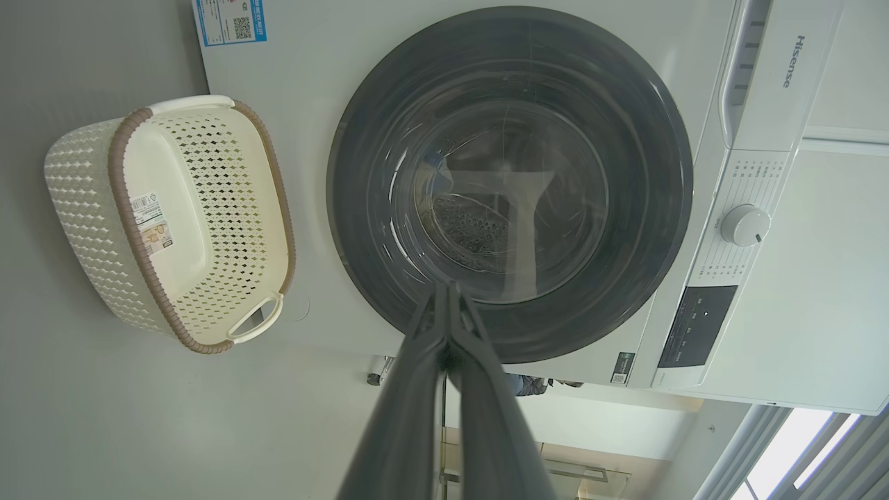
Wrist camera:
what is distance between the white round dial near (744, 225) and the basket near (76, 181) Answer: roughly 27.1 inches
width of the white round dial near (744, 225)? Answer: Somewhere near 2.0 inches.
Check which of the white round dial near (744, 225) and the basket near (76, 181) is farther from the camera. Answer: Looks like the white round dial.
